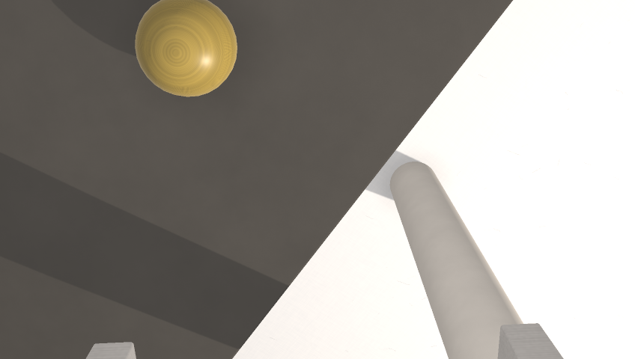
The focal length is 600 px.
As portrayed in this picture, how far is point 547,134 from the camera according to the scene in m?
1.123

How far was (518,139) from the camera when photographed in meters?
1.126

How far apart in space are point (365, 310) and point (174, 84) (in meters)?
0.941

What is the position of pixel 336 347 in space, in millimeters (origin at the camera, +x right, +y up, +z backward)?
(40, -356, -1274)

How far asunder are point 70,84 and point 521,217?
947 mm

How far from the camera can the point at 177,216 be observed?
0.479 metres

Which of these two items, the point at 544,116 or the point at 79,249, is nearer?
the point at 79,249

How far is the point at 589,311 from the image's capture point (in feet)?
4.092

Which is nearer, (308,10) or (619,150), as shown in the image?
(308,10)

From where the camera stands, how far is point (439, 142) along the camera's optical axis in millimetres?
1127

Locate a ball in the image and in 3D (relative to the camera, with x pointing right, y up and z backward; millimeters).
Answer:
(186, 46), at (-81, 82, -371)

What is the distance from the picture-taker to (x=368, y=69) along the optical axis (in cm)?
44.2

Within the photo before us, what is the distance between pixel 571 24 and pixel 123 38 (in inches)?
34.37

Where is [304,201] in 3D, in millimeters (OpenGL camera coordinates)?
(-10, -17, -476)

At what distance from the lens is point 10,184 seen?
0.470m

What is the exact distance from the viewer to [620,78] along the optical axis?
108.9 cm

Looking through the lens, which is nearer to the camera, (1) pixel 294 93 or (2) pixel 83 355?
(1) pixel 294 93

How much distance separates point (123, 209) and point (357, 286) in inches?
31.84
